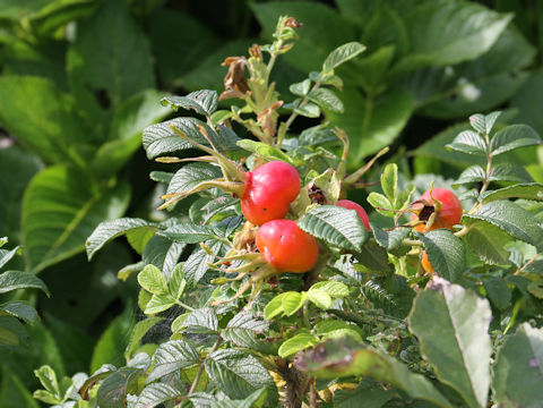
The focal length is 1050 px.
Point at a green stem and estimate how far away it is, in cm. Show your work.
Location: (201, 367)
Edges: (189, 394), (220, 338)
Apparent span = √((220 - 189)² + (394 - 338)²) = 64 px
Real span ≈ 2.3 cm
Distance from the camera = focal length · real span / apparent span = 1050 · 2.3 / 64 = 37.7 cm
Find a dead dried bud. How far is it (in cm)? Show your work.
Location: (234, 77)
Edges: (233, 96), (236, 57)
Apparent span = √((236 - 233)² + (96 - 57)²) = 39 px
Real span ≈ 1.7 cm
Distance from the camera = focal length · real span / apparent span = 1050 · 1.7 / 39 = 45.8 cm
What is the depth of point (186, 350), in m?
0.390
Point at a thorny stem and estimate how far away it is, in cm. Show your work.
Location: (293, 117)
Edges: (276, 145), (317, 83)
Apparent span = √((317 - 276)² + (145 - 83)²) = 74 px
Real span ≈ 3.1 cm
Distance from the camera = focal length · real span / apparent span = 1050 · 3.1 / 74 = 44.0 cm
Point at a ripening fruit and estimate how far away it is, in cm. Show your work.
Location: (287, 246)
Edges: (258, 229), (315, 263)
Apparent span = √((315 - 258)² + (263 - 229)²) = 66 px
Real span ≈ 2.4 cm
Distance from the camera = focal length · real span / apparent span = 1050 · 2.4 / 66 = 38.2 cm
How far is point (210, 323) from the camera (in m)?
0.395
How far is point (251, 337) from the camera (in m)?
0.389
